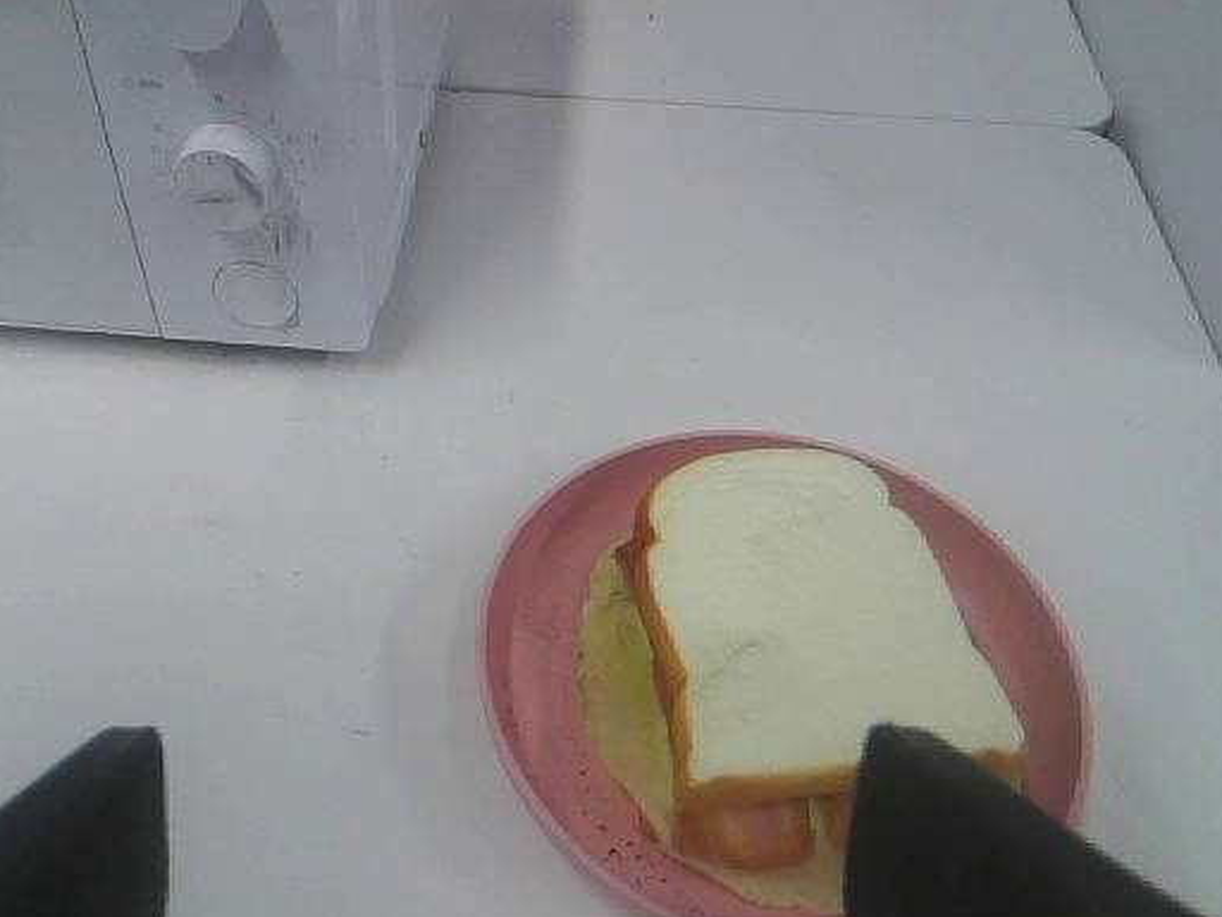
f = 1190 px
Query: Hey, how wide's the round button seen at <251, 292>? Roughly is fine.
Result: 4 cm.
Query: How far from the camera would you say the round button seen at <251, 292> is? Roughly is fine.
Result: 50 cm.
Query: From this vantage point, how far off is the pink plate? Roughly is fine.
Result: 44 cm.
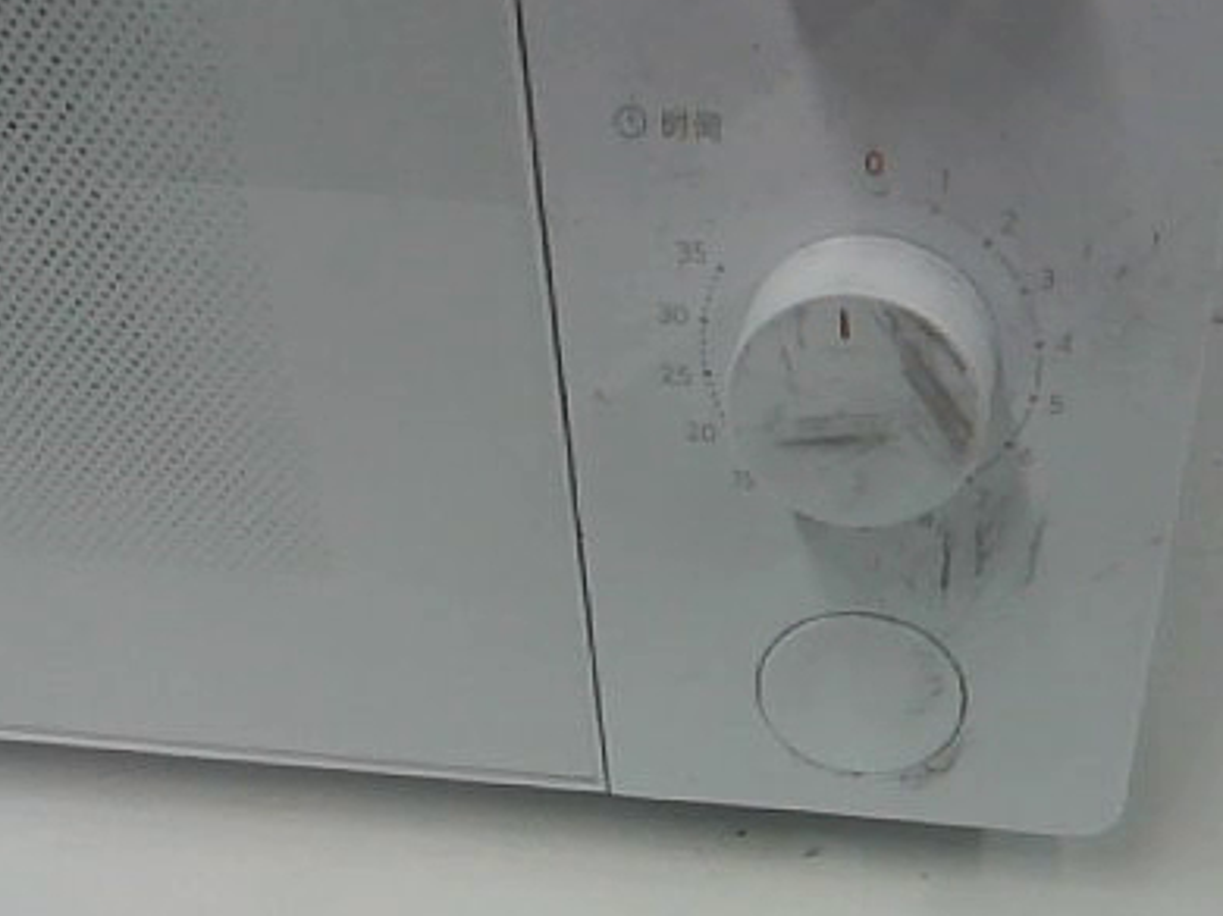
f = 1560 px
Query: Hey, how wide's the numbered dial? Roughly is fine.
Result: 4 cm.
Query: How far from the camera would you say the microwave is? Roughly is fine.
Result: 23 cm.
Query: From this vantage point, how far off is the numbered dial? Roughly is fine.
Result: 21 cm.
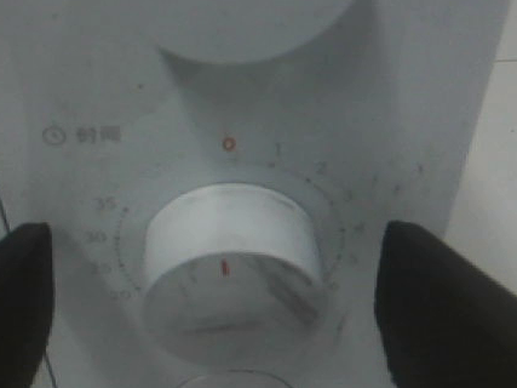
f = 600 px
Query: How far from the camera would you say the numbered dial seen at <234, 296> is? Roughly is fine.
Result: 11 cm.
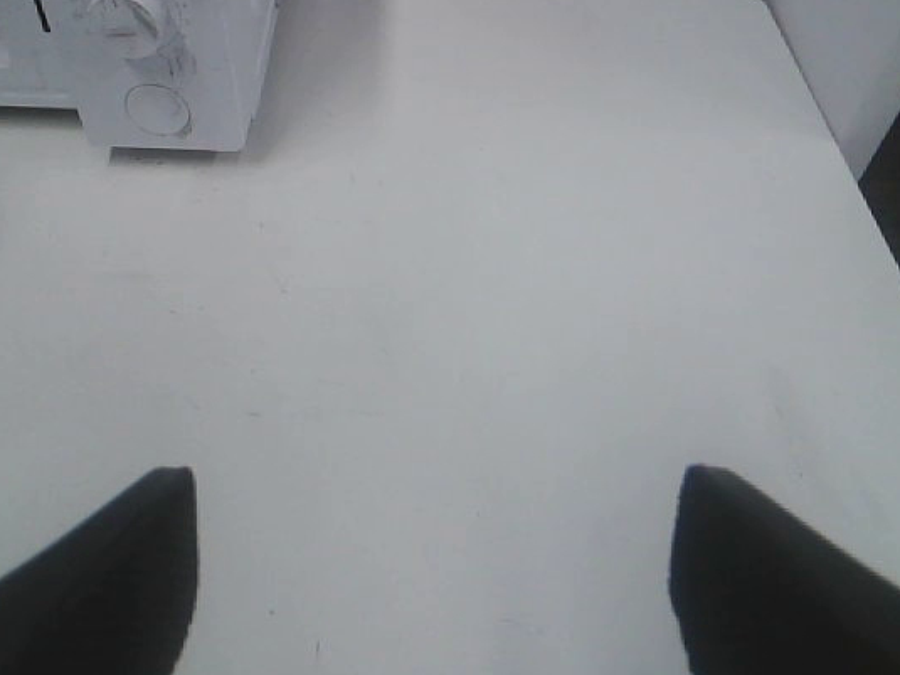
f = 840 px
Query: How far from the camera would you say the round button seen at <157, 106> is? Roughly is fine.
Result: 49 cm.
